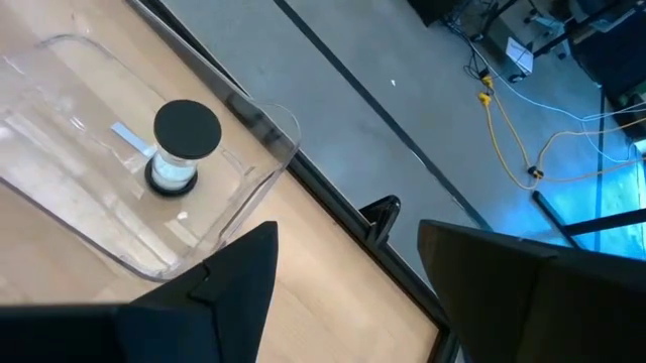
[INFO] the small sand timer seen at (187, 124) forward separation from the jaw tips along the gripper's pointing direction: 0.141m
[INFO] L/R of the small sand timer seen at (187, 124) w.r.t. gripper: Left
